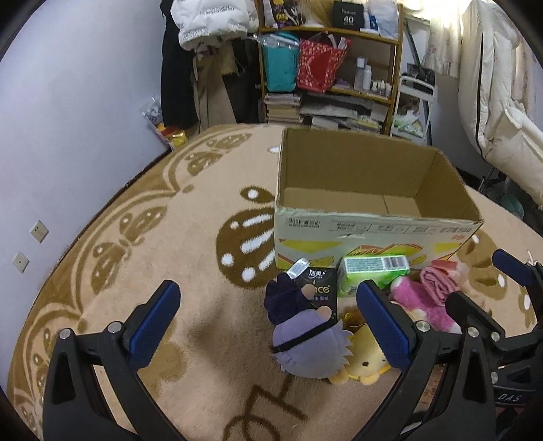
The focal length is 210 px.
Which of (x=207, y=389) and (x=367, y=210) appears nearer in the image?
(x=207, y=389)

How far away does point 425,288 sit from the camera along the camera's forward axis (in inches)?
5.60

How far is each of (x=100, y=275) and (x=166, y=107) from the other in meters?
0.947

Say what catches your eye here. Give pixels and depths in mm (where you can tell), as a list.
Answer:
- black tissue pack (323, 294): 204 mm
- beige patterned carpet (169, 237): 283 mm
- wooden shelf (352, 93): 819 mm
- purple plush (304, 336): 147 mm
- purple wall (67, 101)

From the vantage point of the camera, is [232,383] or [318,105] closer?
[232,383]

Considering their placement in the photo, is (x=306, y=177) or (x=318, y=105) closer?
(x=306, y=177)

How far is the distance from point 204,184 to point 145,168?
0.992 meters

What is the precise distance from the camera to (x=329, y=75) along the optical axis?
0.746 m

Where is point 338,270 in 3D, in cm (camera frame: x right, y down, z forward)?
(7.6, 5.4, 21.6)

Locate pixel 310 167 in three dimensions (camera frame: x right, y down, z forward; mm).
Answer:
(60, -78, 290)

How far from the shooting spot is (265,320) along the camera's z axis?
8.27 inches

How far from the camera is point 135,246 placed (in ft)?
0.910

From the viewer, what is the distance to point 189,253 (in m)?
0.265

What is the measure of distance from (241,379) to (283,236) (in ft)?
0.501

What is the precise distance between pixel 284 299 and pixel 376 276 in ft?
0.307

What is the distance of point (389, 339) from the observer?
0.067 meters

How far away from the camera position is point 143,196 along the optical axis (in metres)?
0.367

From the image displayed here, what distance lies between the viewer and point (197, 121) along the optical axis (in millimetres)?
1005
